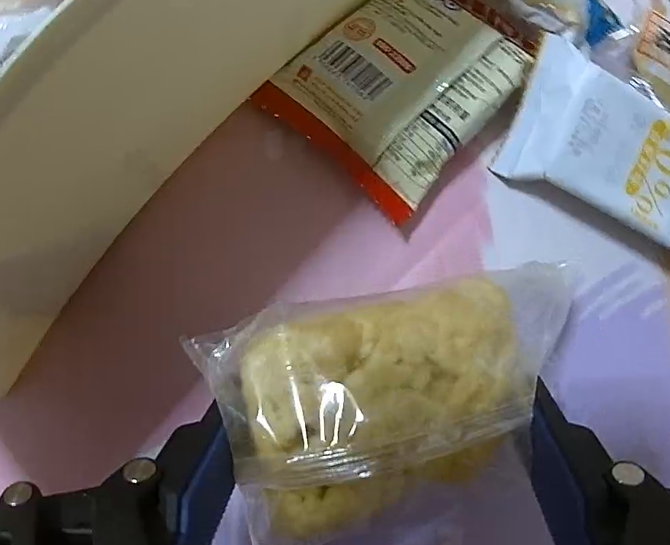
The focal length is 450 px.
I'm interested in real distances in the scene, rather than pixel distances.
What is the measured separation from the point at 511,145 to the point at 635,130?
0.129 ft

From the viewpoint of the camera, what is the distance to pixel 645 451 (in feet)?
0.39

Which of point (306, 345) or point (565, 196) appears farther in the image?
point (565, 196)

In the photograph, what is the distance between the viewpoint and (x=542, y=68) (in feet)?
0.36

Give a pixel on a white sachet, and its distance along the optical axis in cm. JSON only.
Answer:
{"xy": [622, 139], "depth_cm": 10.7}

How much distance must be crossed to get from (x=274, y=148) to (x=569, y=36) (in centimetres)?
10.2

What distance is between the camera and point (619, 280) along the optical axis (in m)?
0.13

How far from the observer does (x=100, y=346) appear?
0.13 meters

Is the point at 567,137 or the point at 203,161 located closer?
the point at 567,137

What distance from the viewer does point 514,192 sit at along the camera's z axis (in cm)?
13.0

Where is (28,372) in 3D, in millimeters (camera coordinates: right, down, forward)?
(-107, 34, 126)

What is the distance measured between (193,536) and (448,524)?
81mm

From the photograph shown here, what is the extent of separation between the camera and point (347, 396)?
0.321 ft

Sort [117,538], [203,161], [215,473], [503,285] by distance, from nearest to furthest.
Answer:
1. [117,538]
2. [215,473]
3. [503,285]
4. [203,161]

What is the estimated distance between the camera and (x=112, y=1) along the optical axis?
74mm

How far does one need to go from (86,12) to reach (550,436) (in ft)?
0.44

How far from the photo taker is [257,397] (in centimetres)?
10.0

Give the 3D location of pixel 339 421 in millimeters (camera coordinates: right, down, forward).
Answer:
(1, 33, 97)

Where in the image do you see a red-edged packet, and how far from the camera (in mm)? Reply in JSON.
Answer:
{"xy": [403, 80], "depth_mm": 120}

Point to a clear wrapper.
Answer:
(374,365)

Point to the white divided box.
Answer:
[39,153]
